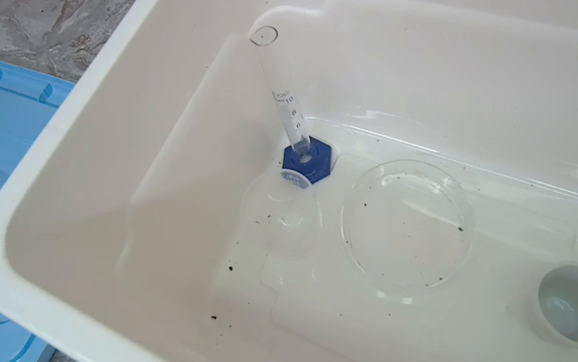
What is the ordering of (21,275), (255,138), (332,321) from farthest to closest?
(255,138) → (332,321) → (21,275)

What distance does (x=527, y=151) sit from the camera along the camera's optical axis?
0.295 meters

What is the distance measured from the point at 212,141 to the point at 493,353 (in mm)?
218

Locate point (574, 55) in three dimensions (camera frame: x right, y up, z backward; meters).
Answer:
(0.152, 0.062, -0.230)

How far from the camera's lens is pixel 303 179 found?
34.6cm

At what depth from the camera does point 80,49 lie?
1.560 ft

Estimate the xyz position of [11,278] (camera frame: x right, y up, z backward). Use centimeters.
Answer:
(-10.3, -3.4, -16.2)

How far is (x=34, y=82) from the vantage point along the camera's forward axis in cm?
45.7

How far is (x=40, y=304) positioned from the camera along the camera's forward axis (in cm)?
15.6

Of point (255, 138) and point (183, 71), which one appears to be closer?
point (183, 71)

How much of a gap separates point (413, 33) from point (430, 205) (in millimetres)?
118

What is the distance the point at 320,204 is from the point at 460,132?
0.114 metres

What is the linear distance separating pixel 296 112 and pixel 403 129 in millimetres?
91

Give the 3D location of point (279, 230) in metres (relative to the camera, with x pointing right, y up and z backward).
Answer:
(-0.007, -0.035, -0.334)

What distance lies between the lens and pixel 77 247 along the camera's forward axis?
0.668 ft

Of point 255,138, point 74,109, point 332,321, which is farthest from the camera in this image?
point 255,138

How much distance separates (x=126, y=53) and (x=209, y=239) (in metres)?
0.138

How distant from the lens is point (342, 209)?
331mm

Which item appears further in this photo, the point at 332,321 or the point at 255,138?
the point at 255,138

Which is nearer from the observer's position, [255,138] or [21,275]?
[21,275]

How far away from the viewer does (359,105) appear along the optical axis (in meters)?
0.336

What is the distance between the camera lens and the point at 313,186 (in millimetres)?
344

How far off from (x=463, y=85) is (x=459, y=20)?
4.6 centimetres
